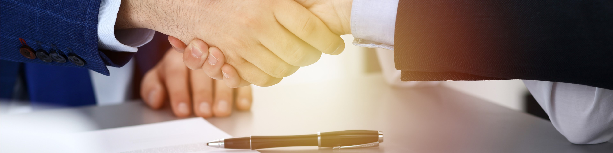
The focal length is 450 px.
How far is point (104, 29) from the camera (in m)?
0.408
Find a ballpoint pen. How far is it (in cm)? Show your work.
Location: (306, 140)
Edge pixels: (206, 144), (382, 137)
Apparent size = √((382 - 206)² + (144 - 137)²) = 176 px
True size ≈ 13.8 cm
Distance from the camera = focal length × true size / apparent size = 450 × 13.8 / 176 = 35.3 cm
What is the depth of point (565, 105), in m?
0.356
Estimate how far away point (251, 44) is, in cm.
43.0
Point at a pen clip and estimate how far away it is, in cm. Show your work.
Location: (358, 145)
Edge pixels: (332, 148), (378, 144)
Apparent size = √((378 - 332)² + (148 - 144)²) = 46 px
True size ≈ 3.7 cm
Distance from the camera = focal length × true size / apparent size = 450 × 3.7 / 46 = 36.2 cm
